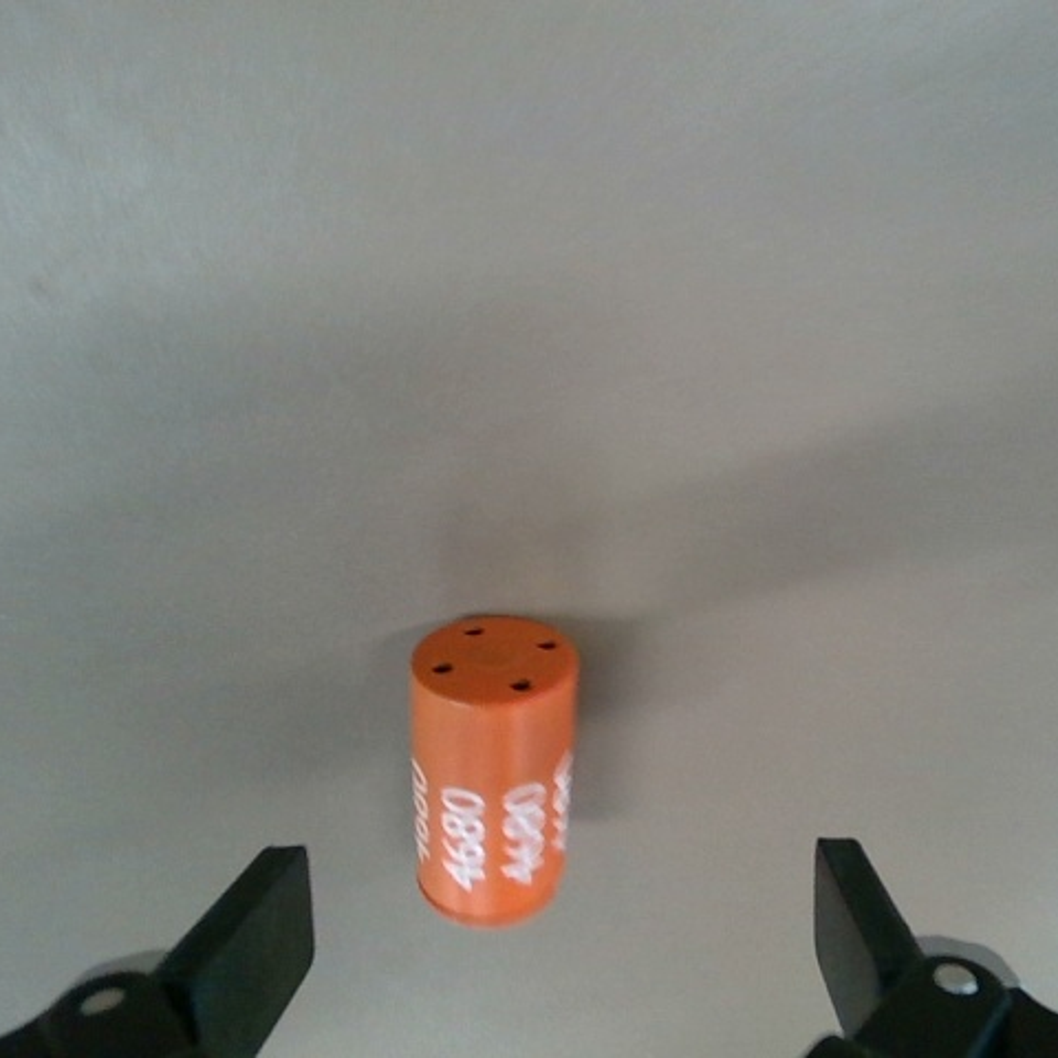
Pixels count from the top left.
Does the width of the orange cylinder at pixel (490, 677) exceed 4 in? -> no
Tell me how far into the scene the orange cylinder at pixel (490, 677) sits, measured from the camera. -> The range from the camera to the orange cylinder at pixel (490, 677) is 22.5 cm.
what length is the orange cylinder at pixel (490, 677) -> The longest visible dimension of the orange cylinder at pixel (490, 677) is 8.9 cm.
